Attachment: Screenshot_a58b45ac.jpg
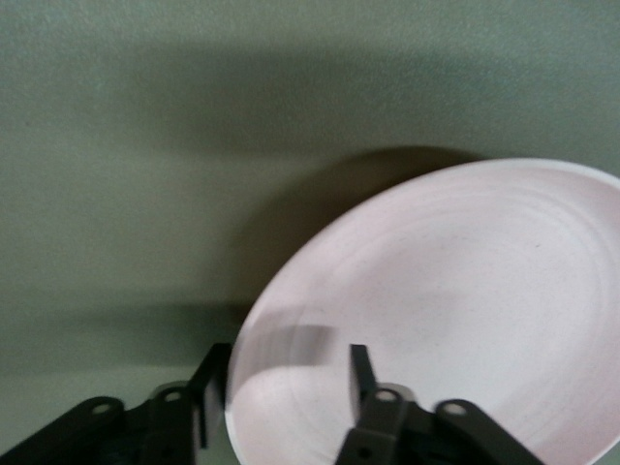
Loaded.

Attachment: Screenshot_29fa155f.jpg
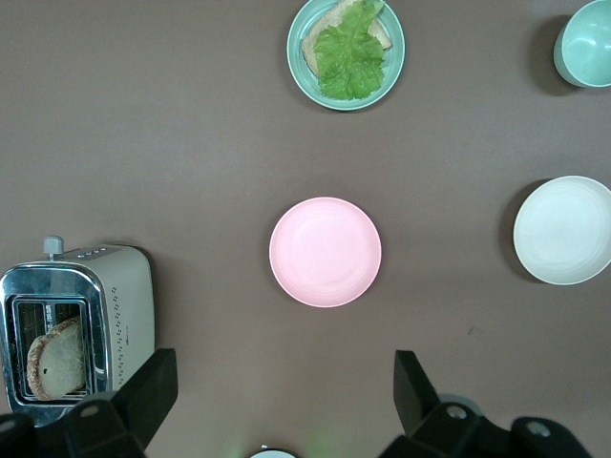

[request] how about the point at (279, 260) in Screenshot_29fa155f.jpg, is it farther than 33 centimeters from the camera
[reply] Yes
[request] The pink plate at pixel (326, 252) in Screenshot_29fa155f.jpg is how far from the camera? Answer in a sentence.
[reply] The z-distance from the camera to the pink plate at pixel (326, 252) in Screenshot_29fa155f.jpg is 67.8 centimeters.
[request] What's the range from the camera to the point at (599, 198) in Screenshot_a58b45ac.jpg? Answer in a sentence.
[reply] Judging by eye, the point at (599, 198) in Screenshot_a58b45ac.jpg is 14.1 centimeters from the camera.
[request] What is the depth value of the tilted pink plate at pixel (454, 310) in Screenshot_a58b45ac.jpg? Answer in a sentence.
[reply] Judging by eye, the tilted pink plate at pixel (454, 310) in Screenshot_a58b45ac.jpg is 16.1 centimeters from the camera.
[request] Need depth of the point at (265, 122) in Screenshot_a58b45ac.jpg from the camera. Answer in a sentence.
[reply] The point at (265, 122) in Screenshot_a58b45ac.jpg lies at roughly 12.6 centimeters from the camera.
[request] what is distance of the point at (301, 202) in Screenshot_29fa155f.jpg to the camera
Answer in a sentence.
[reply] Judging by eye, the point at (301, 202) in Screenshot_29fa155f.jpg is 65.8 centimeters from the camera.
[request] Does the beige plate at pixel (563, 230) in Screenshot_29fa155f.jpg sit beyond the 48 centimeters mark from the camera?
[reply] Yes
